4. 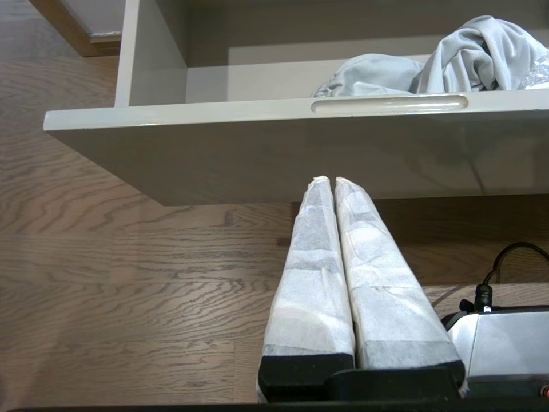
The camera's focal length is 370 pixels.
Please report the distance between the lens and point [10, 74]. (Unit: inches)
about 43.7 inches

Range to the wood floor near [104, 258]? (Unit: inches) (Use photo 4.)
about 36.2 inches

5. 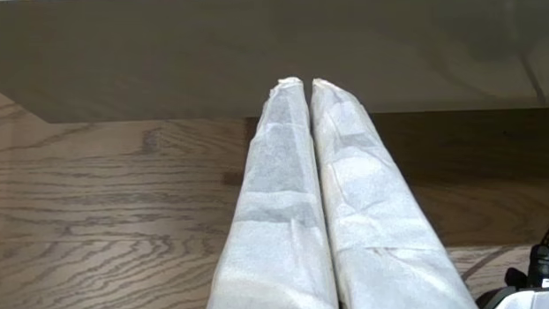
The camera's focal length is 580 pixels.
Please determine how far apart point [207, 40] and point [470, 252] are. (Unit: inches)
about 25.4 inches

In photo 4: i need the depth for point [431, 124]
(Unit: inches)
about 11.6 inches

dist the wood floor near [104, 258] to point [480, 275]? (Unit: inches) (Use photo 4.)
about 34.8 inches

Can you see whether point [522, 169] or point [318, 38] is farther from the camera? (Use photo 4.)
point [318, 38]

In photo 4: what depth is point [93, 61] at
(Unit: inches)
about 43.0 inches

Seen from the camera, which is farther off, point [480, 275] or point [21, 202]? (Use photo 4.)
point [21, 202]

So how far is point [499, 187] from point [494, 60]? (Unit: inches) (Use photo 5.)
about 21.4 inches

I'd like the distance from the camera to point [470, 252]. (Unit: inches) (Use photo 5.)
about 33.8 inches

